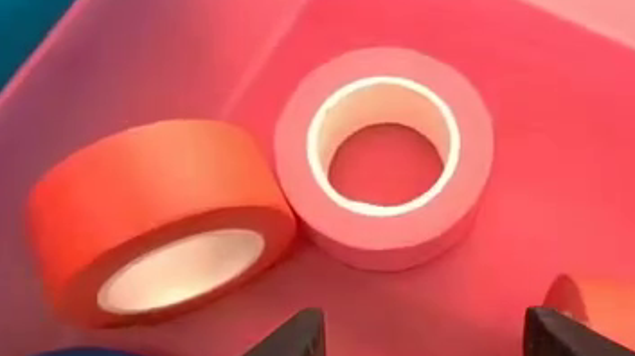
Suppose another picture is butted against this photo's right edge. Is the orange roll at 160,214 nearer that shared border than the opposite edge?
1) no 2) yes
1)
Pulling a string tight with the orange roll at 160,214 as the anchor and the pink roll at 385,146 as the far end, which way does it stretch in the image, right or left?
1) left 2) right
2)
